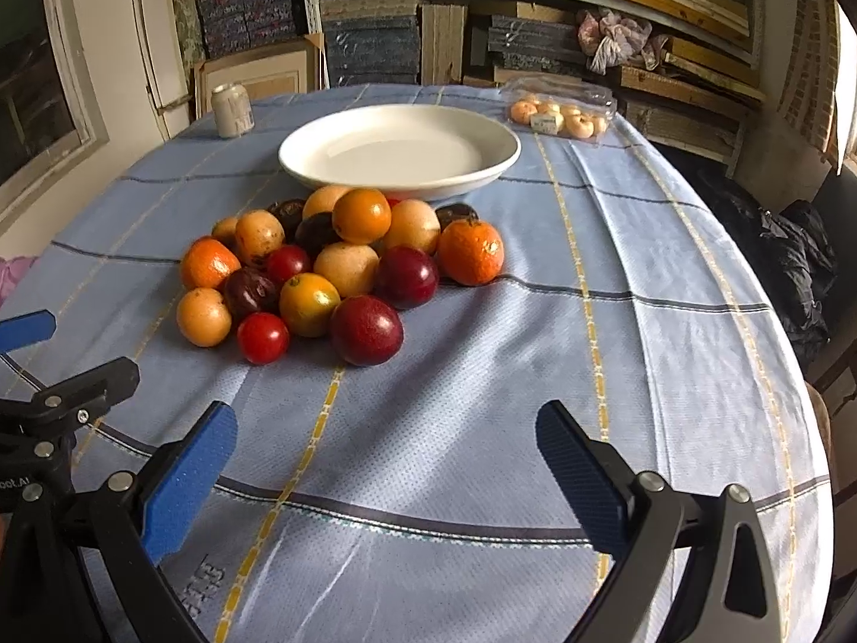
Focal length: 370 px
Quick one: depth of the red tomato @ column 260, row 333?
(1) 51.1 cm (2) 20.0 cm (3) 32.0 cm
2
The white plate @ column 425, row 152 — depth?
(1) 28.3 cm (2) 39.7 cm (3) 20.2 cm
2
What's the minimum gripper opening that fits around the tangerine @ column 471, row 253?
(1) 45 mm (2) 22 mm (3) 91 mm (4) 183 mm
1
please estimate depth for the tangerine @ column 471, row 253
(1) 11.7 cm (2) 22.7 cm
2
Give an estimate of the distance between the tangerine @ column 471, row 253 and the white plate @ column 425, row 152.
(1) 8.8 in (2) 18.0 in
1
